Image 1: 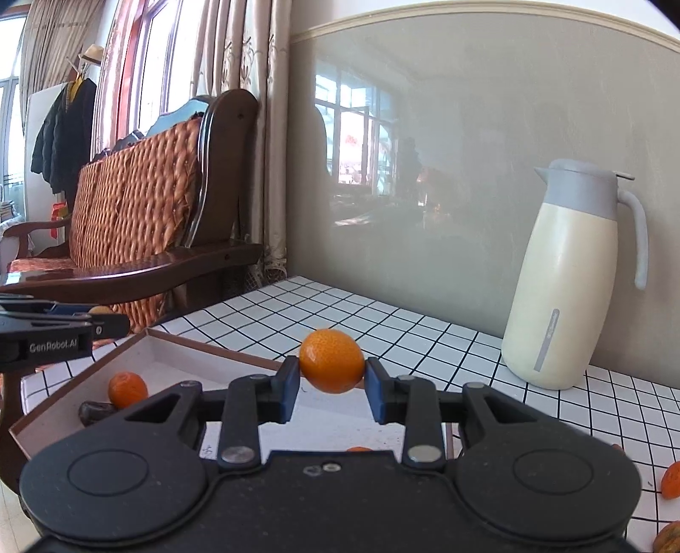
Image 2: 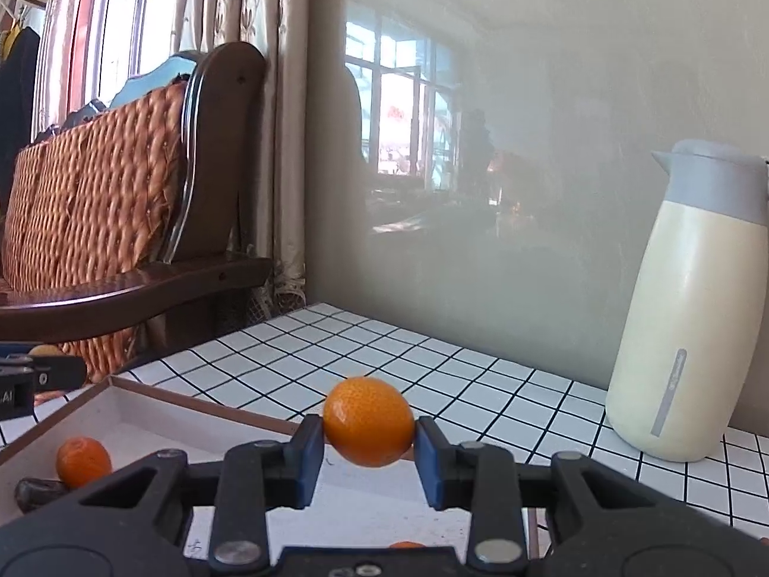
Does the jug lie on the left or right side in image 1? Right.
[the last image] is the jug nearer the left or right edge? Right.
